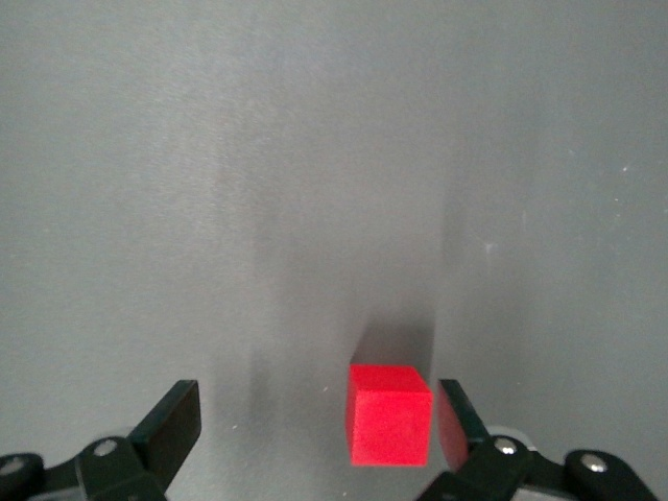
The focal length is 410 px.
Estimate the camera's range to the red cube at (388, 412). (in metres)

0.181

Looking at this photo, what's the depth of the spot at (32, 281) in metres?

0.199

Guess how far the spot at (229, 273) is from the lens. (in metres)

0.206

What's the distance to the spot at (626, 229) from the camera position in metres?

0.220

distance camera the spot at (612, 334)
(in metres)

0.224

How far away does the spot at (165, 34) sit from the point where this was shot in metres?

0.196

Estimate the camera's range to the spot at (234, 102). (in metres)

0.201

